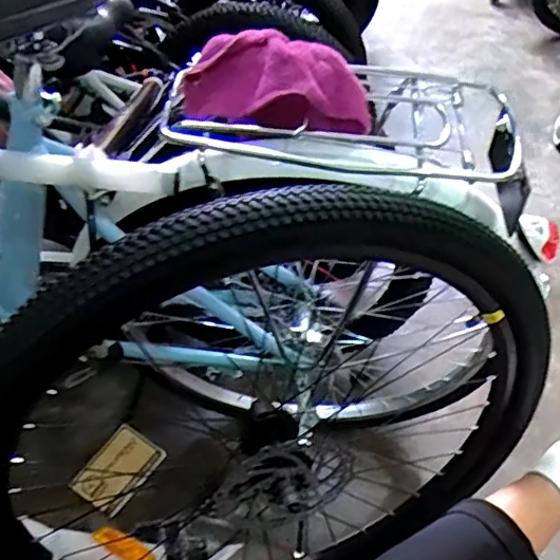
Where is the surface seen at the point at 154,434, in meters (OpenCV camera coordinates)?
(-0.224, 0.276, 1.065)

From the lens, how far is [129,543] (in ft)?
2.226

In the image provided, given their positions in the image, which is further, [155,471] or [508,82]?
[508,82]

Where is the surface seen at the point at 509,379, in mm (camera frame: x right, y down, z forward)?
(260, 113, 675)

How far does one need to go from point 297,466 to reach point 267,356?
217 mm

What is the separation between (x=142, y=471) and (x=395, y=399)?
1.432 feet

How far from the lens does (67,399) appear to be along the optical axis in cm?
104.5

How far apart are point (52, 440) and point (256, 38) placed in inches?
30.53

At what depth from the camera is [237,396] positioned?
40.27 inches

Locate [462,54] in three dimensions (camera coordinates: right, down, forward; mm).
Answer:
(703, -870, 2301)

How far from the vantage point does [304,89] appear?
553 mm

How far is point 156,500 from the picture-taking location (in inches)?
36.83

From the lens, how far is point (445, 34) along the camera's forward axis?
2.404 m

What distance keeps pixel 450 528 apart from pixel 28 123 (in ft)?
2.025

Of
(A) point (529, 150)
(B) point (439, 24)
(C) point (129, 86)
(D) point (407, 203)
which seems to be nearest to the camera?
(D) point (407, 203)

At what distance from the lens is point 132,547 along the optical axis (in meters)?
0.682

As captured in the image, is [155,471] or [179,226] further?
[155,471]

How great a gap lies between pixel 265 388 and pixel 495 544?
1.097ft

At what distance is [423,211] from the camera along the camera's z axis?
0.487 meters

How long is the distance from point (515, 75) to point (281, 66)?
1.873m

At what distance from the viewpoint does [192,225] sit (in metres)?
0.439

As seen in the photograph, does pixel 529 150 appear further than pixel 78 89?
Yes

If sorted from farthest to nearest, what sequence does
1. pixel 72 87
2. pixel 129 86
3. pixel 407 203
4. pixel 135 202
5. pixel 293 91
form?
pixel 129 86 > pixel 72 87 > pixel 135 202 > pixel 293 91 > pixel 407 203
